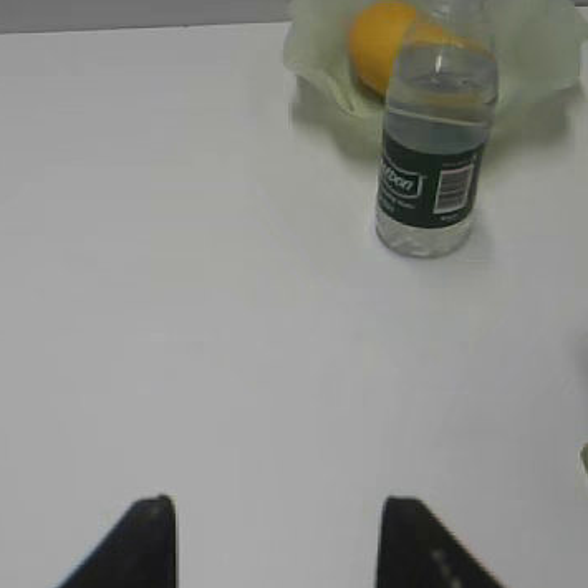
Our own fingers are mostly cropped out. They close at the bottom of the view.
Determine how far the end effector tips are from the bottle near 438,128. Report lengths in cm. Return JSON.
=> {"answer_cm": 35.5}
